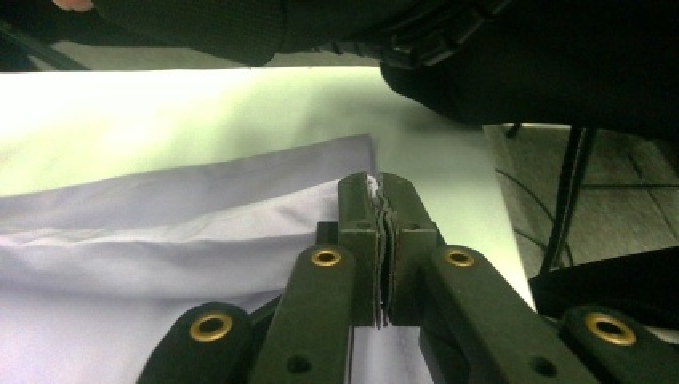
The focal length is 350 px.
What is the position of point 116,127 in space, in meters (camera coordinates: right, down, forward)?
(-0.163, -0.048, 0.252)

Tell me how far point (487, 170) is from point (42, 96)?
0.340 metres

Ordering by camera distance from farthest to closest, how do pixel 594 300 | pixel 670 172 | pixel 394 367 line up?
pixel 670 172 > pixel 594 300 > pixel 394 367

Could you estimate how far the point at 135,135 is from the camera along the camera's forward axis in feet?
0.807

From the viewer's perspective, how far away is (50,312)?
175mm

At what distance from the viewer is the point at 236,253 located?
17.9 centimetres

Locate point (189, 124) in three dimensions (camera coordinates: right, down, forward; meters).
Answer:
(-0.108, -0.050, 0.250)

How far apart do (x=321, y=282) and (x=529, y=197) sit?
99.6cm

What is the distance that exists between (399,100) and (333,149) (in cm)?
6.7

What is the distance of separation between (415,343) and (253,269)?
8.7 cm

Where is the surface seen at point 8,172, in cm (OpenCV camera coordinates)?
(-22.2, -1.4, 23.2)

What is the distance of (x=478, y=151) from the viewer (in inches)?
8.86

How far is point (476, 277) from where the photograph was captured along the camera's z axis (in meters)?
0.065

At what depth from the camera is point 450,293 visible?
0.061m

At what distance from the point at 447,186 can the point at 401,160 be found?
33 mm

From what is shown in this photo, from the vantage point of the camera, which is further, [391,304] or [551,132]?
[551,132]

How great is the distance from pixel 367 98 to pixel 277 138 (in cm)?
7.3

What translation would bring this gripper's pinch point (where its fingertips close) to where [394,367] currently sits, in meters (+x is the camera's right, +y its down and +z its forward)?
(0.015, 0.071, 0.042)

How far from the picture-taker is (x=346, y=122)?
9.60 inches

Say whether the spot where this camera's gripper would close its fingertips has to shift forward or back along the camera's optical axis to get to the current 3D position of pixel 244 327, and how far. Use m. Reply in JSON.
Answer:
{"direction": "back", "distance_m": 0.057}

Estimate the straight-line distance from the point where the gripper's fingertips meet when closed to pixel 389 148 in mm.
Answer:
123

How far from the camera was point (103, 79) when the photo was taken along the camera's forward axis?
284mm

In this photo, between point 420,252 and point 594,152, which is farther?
point 594,152

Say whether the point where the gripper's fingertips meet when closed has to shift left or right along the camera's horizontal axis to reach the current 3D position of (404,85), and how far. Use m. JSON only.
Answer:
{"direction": "right", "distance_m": 0.031}

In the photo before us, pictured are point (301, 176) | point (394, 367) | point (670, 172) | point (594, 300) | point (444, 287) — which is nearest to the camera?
point (444, 287)

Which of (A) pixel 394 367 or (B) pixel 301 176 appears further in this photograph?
(B) pixel 301 176

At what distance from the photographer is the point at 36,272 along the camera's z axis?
186 millimetres
